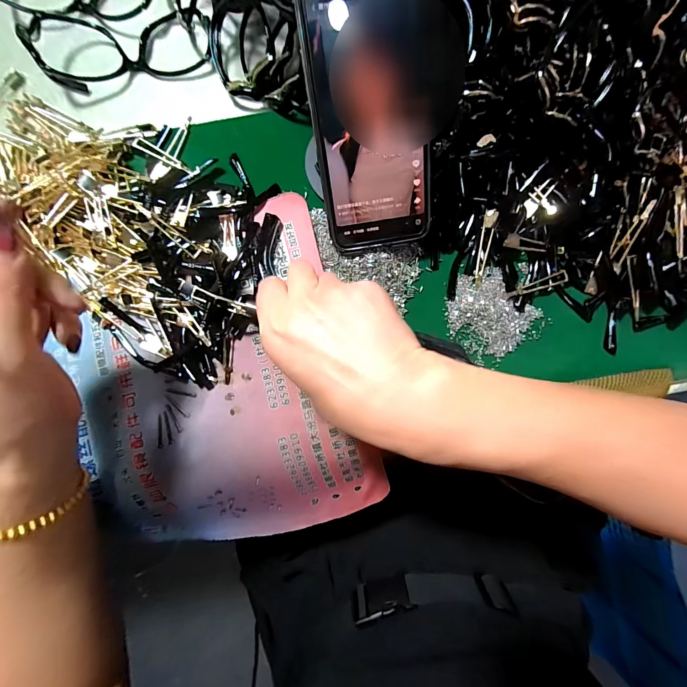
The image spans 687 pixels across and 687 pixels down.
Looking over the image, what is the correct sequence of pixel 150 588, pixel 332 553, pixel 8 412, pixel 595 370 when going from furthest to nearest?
pixel 150 588 > pixel 332 553 > pixel 595 370 > pixel 8 412

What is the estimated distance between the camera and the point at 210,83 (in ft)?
1.00

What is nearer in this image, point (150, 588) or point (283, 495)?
point (283, 495)

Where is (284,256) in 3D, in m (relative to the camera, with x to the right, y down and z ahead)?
(-0.049, -0.073, 0.282)

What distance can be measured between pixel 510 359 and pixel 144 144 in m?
0.36

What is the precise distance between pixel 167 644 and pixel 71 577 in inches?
44.66

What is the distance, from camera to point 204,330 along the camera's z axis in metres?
0.26

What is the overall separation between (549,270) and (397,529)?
0.931ft

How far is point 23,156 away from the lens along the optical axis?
0.954 ft

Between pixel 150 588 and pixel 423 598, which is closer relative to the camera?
pixel 423 598

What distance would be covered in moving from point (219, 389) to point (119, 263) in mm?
130

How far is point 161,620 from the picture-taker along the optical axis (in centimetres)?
101.6

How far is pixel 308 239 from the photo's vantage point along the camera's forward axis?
280mm

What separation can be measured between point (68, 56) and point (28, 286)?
0.29 meters

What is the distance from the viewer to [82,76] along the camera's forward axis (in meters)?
0.30

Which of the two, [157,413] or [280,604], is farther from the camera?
[280,604]

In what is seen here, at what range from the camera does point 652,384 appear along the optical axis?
0.886ft

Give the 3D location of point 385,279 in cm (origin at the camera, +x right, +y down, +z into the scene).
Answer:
(3.4, -5.2, 27.1)

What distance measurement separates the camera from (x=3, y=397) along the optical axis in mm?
157

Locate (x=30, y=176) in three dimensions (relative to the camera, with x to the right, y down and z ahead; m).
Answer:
(-0.259, -0.138, 0.283)

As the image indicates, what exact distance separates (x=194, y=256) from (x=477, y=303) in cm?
23.4

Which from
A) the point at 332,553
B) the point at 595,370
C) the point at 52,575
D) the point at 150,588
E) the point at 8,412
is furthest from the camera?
the point at 150,588

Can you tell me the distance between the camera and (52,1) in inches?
12.53
